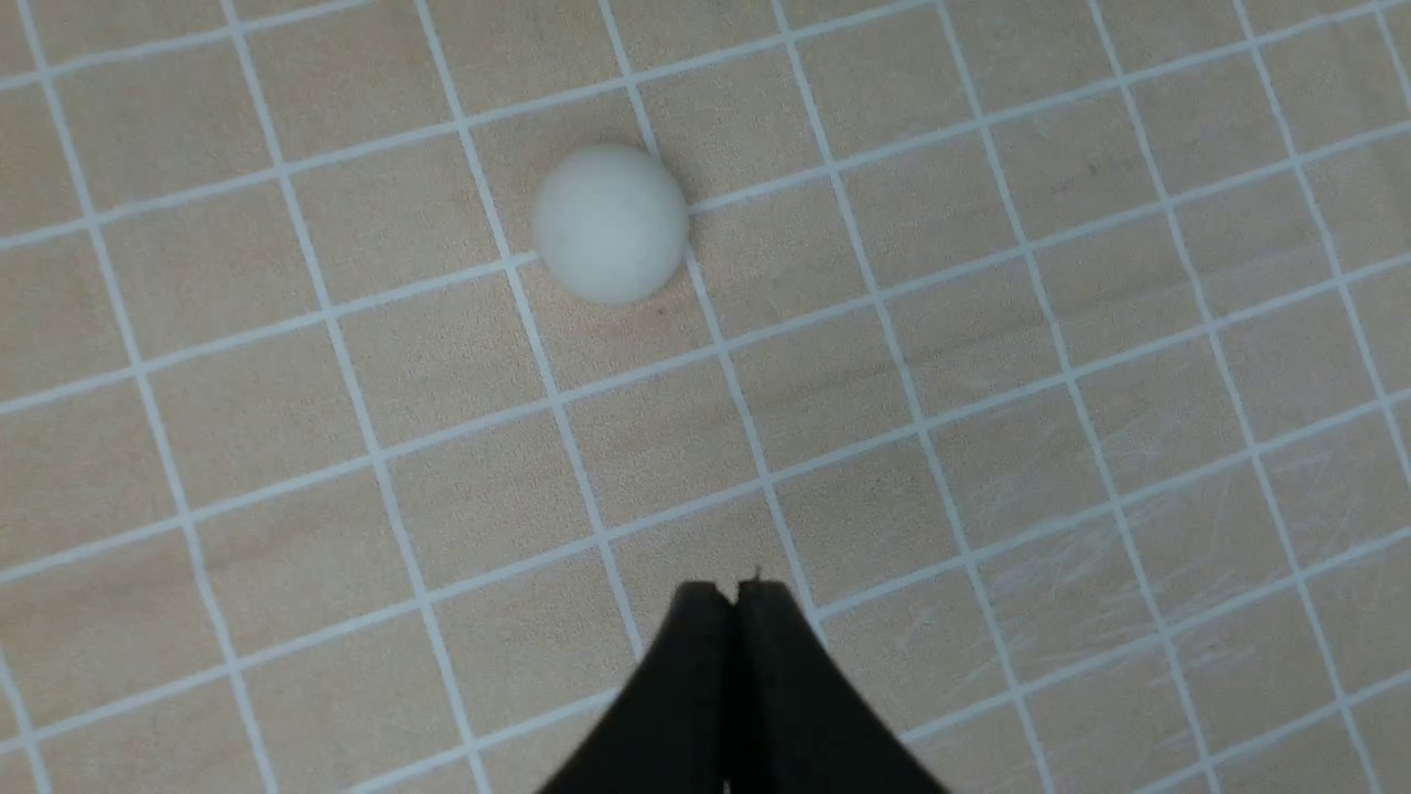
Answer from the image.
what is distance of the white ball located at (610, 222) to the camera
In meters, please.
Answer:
It's about 0.240 m away.
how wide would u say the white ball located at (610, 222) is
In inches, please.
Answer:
1.5 in wide.
